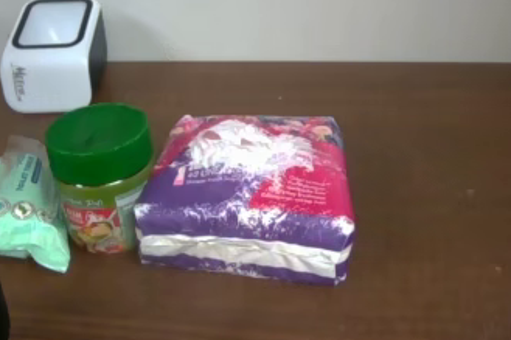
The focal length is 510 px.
Would you mind estimating how wide the green lid is?
A. 13 cm
B. 3 cm
C. 6 cm
C.
Camera distance of the green lid?
A. 16 cm
B. 31 cm
B.
